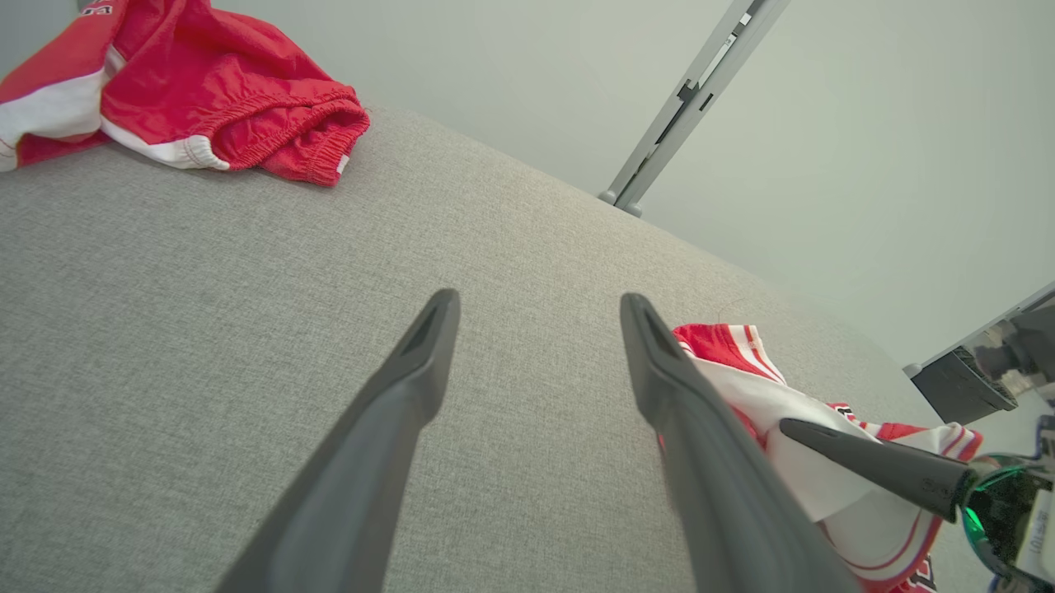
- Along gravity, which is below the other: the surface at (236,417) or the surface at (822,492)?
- The surface at (236,417).
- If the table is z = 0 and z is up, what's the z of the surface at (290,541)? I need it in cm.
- 14.8 cm.
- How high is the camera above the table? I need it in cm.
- 21.6 cm.
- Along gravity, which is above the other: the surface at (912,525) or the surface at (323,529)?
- The surface at (323,529).
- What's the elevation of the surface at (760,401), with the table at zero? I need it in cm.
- 6.3 cm.
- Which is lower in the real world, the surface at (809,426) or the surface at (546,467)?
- The surface at (546,467).
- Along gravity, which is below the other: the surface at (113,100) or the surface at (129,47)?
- The surface at (113,100).
